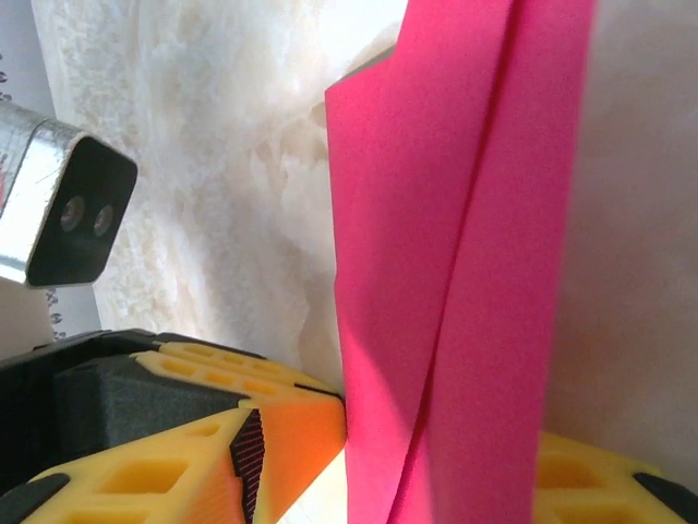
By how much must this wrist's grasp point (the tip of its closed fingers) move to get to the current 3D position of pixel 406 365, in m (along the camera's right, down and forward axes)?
(0.013, -0.012, 0.009)

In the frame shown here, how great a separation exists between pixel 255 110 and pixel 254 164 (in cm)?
1.9

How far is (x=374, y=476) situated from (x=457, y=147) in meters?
0.091

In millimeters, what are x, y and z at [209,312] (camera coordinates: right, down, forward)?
(-72, 24, 222)

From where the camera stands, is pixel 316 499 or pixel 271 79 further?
pixel 316 499

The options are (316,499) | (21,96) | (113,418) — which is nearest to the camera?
(113,418)

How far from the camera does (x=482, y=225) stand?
82mm

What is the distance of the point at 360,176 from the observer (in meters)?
0.107

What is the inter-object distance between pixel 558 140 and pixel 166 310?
0.885 ft

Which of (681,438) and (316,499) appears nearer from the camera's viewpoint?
(681,438)

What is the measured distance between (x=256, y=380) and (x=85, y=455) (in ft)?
0.150

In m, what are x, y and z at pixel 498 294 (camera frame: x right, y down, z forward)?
(0.028, 0.005, 0.081)

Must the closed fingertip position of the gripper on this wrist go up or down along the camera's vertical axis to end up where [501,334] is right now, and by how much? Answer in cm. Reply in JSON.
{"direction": "up", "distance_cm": 2.2}

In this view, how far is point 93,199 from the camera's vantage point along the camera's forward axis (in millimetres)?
126

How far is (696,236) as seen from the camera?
0.062 meters

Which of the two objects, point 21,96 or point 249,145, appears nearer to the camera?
point 249,145

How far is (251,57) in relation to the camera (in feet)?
0.472

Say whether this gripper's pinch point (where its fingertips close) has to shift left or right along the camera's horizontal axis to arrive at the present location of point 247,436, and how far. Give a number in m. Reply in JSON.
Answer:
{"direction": "left", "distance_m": 0.021}

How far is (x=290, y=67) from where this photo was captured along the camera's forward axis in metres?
0.128

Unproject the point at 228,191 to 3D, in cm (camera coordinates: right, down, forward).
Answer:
(-5.0, -3.1, 17.7)

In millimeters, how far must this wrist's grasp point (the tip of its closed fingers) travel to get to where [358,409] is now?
30

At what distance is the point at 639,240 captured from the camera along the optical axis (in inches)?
2.64

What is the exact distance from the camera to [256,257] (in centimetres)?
16.9

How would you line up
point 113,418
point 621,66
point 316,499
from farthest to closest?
point 316,499 > point 113,418 > point 621,66

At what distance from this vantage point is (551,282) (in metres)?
0.076

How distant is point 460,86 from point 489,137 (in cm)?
1.1

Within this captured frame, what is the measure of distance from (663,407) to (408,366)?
1.94 inches
